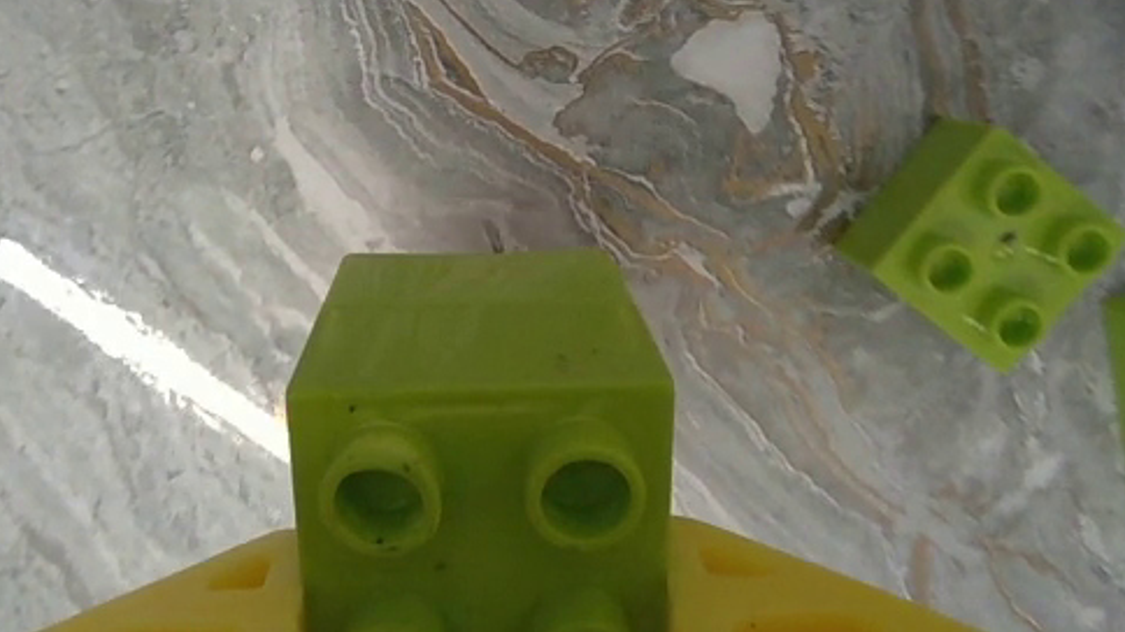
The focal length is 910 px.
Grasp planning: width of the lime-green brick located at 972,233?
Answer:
About 1.4 inches, judging by the image.
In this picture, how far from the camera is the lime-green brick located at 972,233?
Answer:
Somewhere near 6.0 inches.
